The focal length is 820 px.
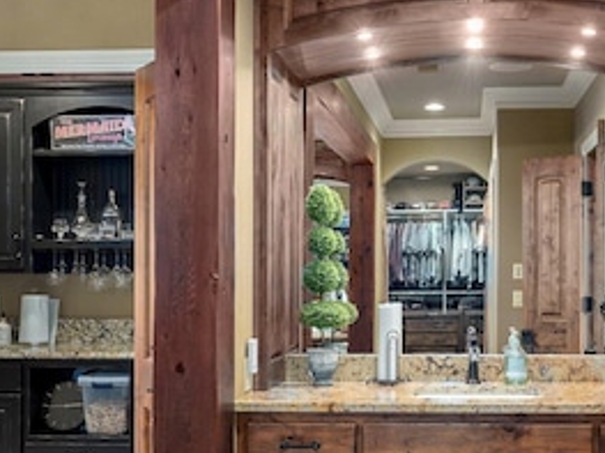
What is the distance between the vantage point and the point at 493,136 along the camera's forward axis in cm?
357

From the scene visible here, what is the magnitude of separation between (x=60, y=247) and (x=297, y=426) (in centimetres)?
262

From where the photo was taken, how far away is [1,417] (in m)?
4.83

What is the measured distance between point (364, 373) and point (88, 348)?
208cm

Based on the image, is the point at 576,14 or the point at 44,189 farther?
the point at 44,189

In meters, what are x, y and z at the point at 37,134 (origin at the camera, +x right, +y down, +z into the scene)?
(-1.48, -0.52, 5.05)

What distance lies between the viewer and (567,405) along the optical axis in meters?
2.61

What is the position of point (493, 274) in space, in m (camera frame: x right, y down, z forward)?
(0.81, 0.20, 3.42)

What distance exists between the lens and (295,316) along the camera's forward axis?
3.45 meters

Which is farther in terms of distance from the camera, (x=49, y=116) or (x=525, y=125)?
(x=49, y=116)

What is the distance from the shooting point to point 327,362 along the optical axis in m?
3.19

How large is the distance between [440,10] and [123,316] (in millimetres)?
2904

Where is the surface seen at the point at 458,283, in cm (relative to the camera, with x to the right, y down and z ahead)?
(67, 25, 346)

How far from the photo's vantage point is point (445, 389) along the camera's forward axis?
3148mm

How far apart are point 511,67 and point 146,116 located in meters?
1.52

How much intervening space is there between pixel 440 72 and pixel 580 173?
2.45 ft

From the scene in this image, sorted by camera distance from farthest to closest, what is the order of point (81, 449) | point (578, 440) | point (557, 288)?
point (81, 449), point (557, 288), point (578, 440)

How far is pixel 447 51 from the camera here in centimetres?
329

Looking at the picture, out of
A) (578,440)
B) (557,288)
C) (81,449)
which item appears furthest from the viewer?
(81,449)

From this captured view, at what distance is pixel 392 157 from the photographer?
3.73m

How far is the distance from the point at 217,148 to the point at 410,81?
4.36 ft

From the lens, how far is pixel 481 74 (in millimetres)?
3529

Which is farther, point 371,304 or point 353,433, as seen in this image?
point 371,304
